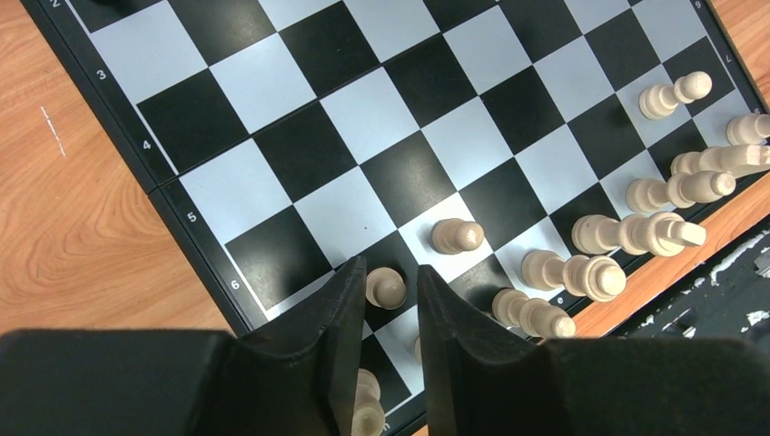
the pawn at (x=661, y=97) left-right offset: Right: 4.9 in.
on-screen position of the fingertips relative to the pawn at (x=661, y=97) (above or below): Below.
